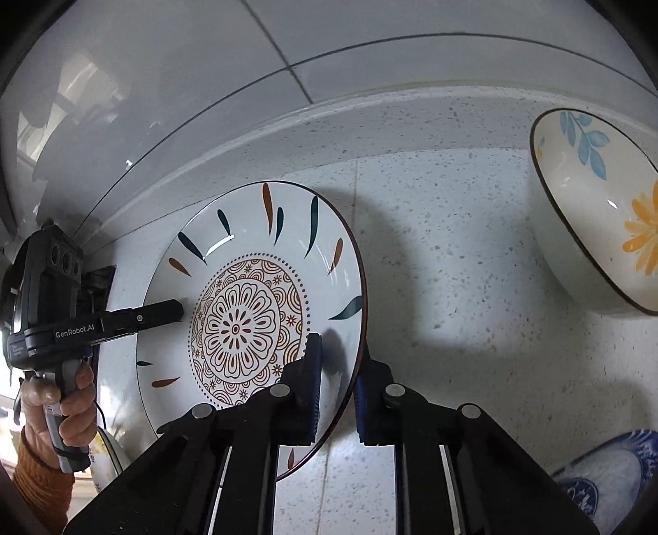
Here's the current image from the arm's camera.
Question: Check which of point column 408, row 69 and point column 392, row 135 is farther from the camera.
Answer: point column 392, row 135

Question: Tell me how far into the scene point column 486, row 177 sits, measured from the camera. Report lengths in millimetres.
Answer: 129

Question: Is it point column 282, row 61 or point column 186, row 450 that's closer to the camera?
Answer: point column 186, row 450

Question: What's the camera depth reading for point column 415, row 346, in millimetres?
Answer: 116

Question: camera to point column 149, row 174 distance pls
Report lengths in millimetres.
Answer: 233

